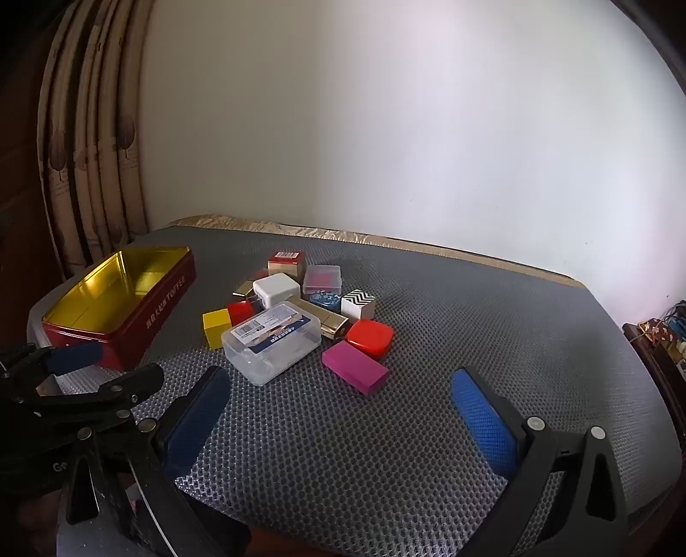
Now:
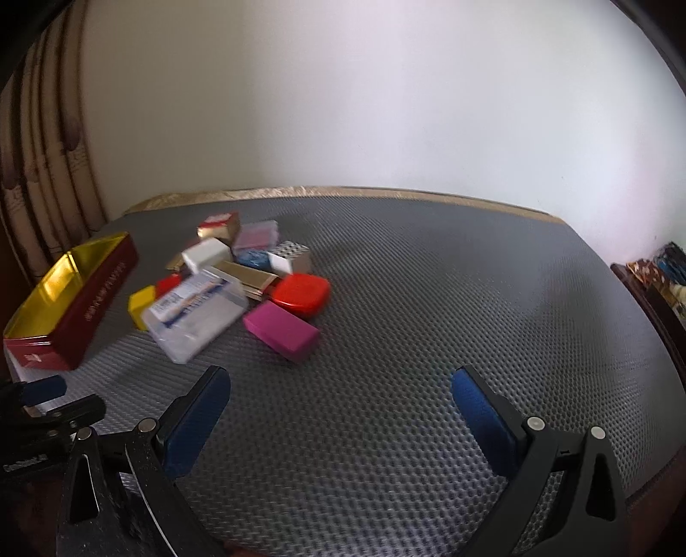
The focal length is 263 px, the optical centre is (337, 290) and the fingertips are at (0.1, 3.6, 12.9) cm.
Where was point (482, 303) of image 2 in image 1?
[513, 356]
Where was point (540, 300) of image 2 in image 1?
[558, 355]
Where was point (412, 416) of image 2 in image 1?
[463, 447]
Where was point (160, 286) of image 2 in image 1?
[232, 310]
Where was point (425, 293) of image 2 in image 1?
[470, 345]
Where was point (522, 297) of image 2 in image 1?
[544, 351]
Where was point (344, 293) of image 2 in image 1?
[402, 340]
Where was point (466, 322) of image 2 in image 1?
[501, 371]
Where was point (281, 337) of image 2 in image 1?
[357, 373]
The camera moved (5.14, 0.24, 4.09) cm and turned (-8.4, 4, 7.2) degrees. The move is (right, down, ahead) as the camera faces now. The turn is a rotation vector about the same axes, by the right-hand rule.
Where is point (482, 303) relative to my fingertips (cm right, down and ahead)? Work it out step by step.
In image 1: (513, 356)
Lens distortion: too large to triangulate
Depth by eye ≈ 23.4 cm
Right of the camera ≈ 14.6 cm
Down from the camera ≈ 1.3 cm
From the fingertips = (right, down, depth) - fingertips = (14.6, 1.3, 23.4) - (0.1, 3.6, 12.9) = (14.5, -2.3, 10.5) cm
Would closing now pinch that exact spot? no
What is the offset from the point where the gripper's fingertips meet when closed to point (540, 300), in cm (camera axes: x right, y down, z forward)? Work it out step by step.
In image 1: (558, 355)
Lens distortion: too large to triangulate
Depth by eye ≈ 23.1 cm
Right of the camera ≈ 22.8 cm
Down from the camera ≈ 1.1 cm
From the fingertips = (right, down, depth) - fingertips = (22.8, 1.1, 23.1) - (0.1, 3.6, 12.9) = (22.7, -2.5, 10.2) cm
Would closing now pinch that exact spot? no
